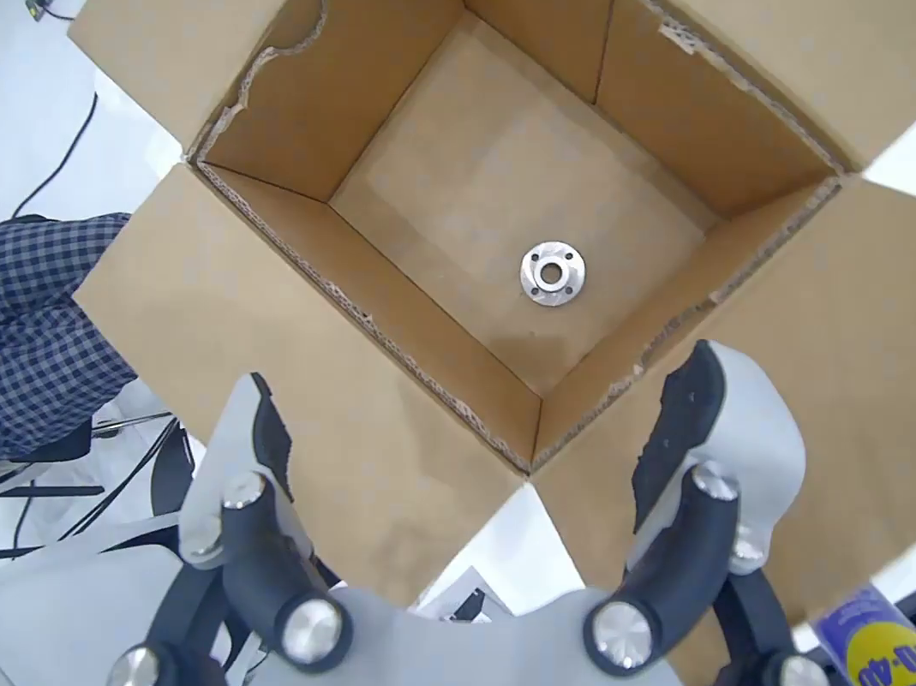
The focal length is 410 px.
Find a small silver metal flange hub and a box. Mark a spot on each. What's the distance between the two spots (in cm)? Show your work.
Small silver metal flange hub: at (553, 271), depth ≈ 36.7 cm
Box: at (393, 104), depth ≈ 36.6 cm
Gap across the image ≈ 21.0 cm
Depth gap = 36.7 − 36.6 = 0.1 cm
Total distance = √(gap across the image² + depth gap²) = √(21.0² + 0.1²) = 21.0 cm
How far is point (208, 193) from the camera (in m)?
0.25
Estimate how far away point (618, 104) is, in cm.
30.4
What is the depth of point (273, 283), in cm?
24.9
